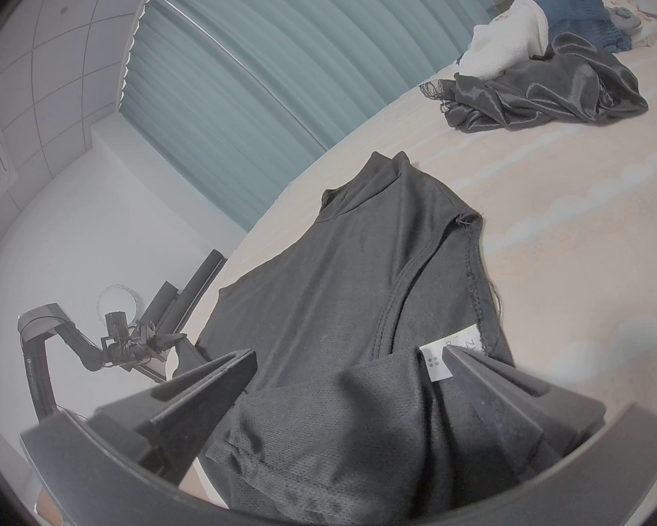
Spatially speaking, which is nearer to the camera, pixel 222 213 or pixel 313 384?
pixel 313 384

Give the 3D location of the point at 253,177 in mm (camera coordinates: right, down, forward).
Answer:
(-776, -850, 1921)

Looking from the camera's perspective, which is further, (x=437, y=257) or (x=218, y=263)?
(x=218, y=263)

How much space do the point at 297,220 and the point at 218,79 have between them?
1.785 metres

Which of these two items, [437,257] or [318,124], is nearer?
[437,257]

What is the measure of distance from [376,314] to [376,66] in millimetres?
1539

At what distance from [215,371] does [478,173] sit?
0.723 feet

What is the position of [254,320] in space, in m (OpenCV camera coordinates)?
(-0.104, 0.081, 0.278)

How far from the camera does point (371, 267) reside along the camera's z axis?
0.545 feet

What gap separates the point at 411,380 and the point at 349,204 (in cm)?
23.1

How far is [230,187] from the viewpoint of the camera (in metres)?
2.099

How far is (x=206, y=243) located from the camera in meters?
2.259

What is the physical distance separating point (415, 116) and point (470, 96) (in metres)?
0.271

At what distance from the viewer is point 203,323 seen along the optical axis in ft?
1.859

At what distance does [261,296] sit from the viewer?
31.1cm

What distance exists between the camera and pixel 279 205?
0.963 meters

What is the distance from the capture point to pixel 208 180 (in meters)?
2.075

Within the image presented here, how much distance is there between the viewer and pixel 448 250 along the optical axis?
0.119m

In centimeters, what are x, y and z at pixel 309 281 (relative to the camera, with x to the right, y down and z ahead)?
(-2.1, 2.0, 22.5)

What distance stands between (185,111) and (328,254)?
235.7 centimetres

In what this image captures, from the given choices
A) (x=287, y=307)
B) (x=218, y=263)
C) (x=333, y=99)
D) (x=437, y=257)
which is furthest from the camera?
(x=218, y=263)

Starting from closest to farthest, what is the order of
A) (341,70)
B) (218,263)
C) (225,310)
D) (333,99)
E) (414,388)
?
(414,388) → (225,310) → (341,70) → (333,99) → (218,263)

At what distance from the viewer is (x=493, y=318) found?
3.01 inches
